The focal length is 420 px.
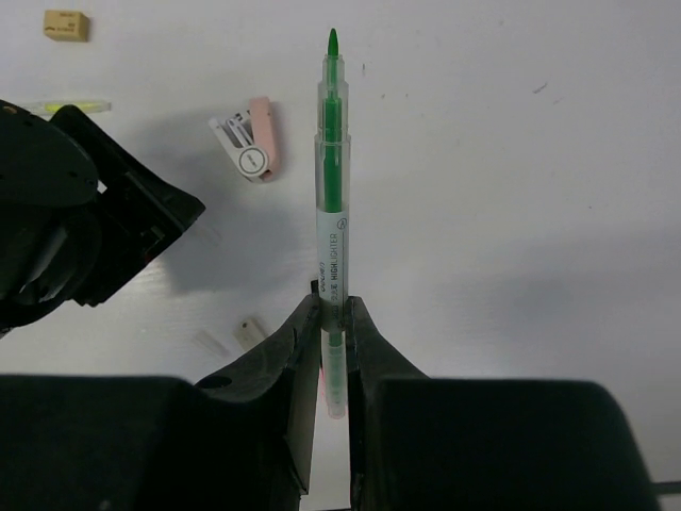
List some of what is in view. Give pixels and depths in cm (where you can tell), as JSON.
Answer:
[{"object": "tan eraser", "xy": [67, 23], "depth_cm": 36.1}, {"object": "green highlighter pen", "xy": [332, 213], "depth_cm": 12.1}, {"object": "small grey eraser", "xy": [250, 333], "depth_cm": 34.9}, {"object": "thin yellow-green stick", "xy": [88, 106]}]

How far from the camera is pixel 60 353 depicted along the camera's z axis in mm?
369

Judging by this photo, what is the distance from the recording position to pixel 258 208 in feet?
1.18

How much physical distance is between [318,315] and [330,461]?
0.07 metres

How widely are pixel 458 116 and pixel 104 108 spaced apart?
12.22 inches

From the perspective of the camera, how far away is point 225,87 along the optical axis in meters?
0.36

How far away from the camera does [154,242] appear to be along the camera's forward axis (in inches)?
10.22

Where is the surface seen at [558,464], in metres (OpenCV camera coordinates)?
(0.015, 0.015, 0.029)

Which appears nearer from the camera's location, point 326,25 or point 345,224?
point 345,224

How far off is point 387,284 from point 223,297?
5.56 inches

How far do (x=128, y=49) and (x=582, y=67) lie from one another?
392 millimetres

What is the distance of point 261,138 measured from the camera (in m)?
0.34

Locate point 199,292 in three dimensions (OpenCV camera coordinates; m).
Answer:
(-0.130, 0.035, 0.362)

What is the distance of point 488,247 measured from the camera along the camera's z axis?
34.5 centimetres

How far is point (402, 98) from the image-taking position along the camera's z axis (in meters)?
0.35

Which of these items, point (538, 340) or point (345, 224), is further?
point (538, 340)

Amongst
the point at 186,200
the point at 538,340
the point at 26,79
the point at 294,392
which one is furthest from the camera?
the point at 26,79

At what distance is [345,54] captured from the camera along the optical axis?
0.35m
